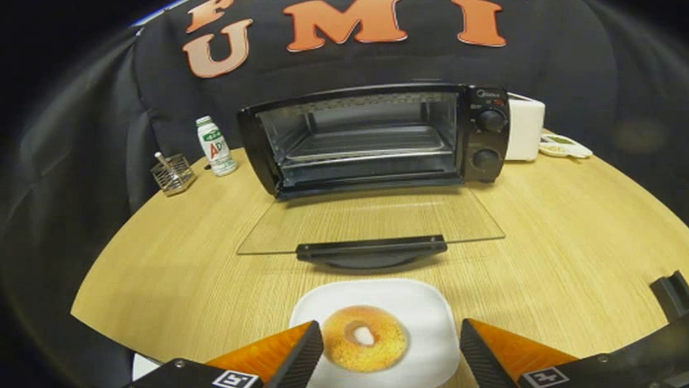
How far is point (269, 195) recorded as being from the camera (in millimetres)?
481

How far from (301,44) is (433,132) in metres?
0.681

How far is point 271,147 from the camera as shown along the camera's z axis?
396 mm

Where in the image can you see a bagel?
[364,337]

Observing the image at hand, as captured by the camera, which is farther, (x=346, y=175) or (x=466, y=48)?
(x=466, y=48)

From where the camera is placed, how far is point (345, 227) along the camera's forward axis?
1.180 ft

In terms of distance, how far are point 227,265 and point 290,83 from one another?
80.9 cm

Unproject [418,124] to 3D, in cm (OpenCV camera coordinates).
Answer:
(14.2, -16.4, 51.5)

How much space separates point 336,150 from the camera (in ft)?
1.404

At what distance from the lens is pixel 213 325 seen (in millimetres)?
255

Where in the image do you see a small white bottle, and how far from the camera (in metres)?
[216,146], 0.627 metres

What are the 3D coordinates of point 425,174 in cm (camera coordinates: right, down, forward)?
(11.6, -3.5, 38.2)

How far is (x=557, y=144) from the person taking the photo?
1.580 feet

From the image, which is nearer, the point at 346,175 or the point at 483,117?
the point at 483,117

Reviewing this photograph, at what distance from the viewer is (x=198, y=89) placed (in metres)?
0.941

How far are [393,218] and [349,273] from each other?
114mm

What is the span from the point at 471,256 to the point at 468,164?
0.510 feet

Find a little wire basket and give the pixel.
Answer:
(173,172)

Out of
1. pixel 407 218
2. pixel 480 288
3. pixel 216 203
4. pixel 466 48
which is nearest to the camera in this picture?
pixel 480 288

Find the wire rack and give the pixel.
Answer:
[365,141]

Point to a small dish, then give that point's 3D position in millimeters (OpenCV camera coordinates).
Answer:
(565, 146), at (501, -155, 473)

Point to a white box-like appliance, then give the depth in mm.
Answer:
(525,127), 400 mm

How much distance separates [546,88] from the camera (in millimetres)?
712
